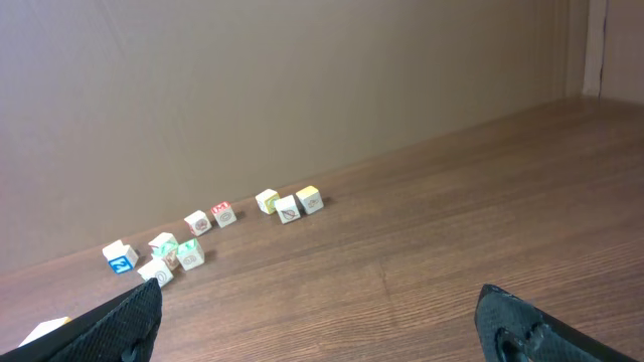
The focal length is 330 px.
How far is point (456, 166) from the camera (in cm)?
52.4
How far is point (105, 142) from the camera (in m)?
0.58
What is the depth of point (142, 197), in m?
0.63
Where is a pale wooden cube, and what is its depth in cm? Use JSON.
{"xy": [285, 204], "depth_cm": 51.0}
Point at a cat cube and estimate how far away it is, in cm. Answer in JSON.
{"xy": [191, 251], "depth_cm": 47.3}
